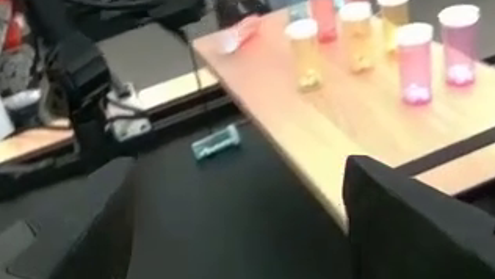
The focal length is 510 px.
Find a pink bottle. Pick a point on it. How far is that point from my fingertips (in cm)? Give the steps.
Where the fingertips would meet: pixel (239, 174), depth ≈ 10.9 cm
Pink bottle: pixel (415, 33), depth ≈ 38.7 cm
Forward = object depth - fingertip depth = 38.7 - 10.9 = 27.8 cm
Right of the fingertips ≈ 16.3 cm
Down from the fingertips ≈ -6.1 cm
Straight-line distance = √(forward² + right² + down²) = √(27.8² + 16.3² + (-6.1)²) = 32.8 cm
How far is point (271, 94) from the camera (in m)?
0.48
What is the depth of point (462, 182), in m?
0.32
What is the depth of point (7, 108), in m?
2.65
